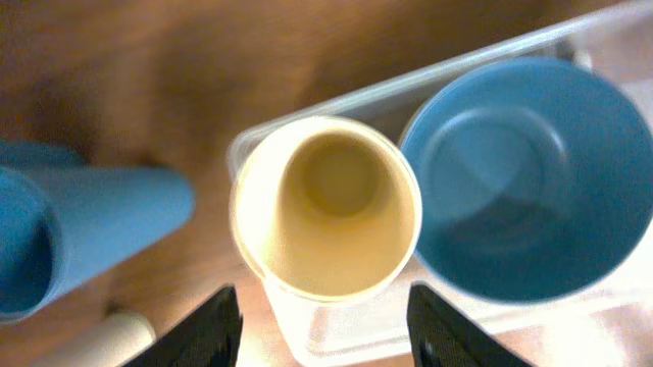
If a hook dragged the blue cup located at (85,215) horizontally until it lined up with the picture's centre, would it move left or right? right
Would panning the wrist camera slightly left bring the blue cup nearer the image centre? yes
Which side should I shove the blue bowl located at (526,144) from, left or right, so it slides out of the frame across the closer side edge? left
